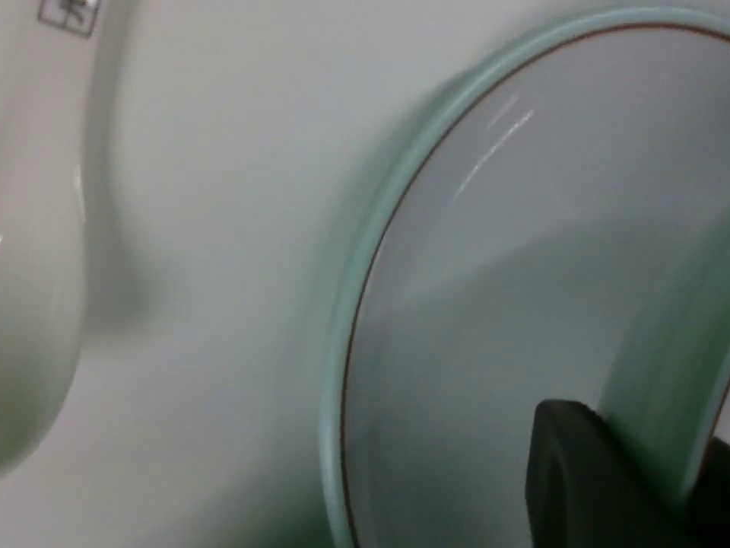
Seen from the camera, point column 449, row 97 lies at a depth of 17.0 cm.
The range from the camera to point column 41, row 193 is 13.7 cm.
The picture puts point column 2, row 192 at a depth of 13.5 cm.
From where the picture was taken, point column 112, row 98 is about 14.7 cm away.
